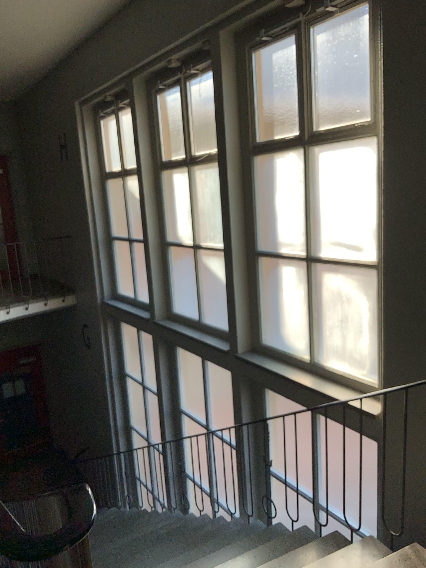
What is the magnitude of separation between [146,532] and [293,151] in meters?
3.62

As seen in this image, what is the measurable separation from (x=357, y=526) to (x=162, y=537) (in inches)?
69.4

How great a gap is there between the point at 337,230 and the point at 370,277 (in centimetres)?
40

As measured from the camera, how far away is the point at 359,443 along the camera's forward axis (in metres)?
3.47

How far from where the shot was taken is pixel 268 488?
445cm

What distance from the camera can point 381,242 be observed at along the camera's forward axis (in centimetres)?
270

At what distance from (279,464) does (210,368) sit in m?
1.08

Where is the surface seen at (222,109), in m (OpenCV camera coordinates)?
(0.07, -1.45, 3.99)

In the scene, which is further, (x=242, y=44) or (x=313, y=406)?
(x=242, y=44)

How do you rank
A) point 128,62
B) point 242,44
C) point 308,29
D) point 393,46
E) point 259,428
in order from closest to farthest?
point 393,46 → point 308,29 → point 242,44 → point 259,428 → point 128,62

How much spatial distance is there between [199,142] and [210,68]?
877 mm

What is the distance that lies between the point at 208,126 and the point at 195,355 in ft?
7.55

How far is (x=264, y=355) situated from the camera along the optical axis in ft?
13.7

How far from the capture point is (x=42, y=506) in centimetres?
296

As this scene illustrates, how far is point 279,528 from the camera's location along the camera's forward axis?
12.3 feet

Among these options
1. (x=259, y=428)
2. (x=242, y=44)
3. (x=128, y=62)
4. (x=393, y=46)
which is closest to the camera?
(x=393, y=46)

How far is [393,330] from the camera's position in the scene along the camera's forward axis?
2.75m

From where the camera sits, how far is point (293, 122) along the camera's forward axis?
153 inches

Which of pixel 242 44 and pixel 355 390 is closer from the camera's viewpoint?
pixel 355 390

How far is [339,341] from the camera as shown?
346 centimetres

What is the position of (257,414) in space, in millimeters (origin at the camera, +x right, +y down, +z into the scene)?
(402, 1225, 4414)

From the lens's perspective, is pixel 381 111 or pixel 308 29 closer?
pixel 381 111

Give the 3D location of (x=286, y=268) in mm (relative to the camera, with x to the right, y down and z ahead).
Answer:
(591, -113, 3906)
